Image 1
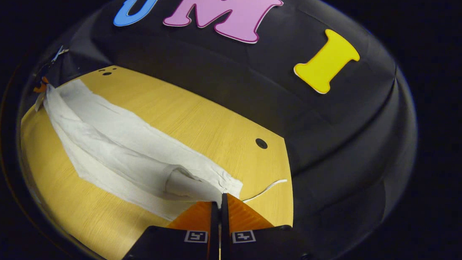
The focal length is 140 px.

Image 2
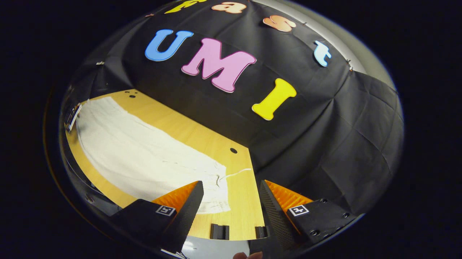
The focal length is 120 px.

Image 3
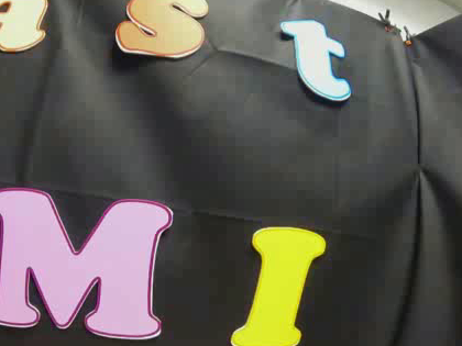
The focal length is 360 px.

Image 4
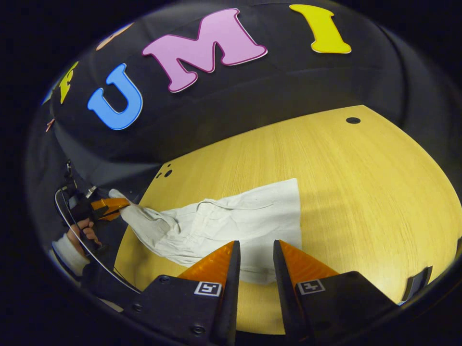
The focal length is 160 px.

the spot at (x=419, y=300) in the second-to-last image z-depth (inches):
29
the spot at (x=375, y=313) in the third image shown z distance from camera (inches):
29
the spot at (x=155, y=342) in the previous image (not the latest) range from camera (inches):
23
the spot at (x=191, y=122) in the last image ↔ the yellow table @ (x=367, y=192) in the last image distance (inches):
25
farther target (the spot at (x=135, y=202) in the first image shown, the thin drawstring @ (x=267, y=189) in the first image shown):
thin drawstring @ (x=267, y=189) in the first image shown
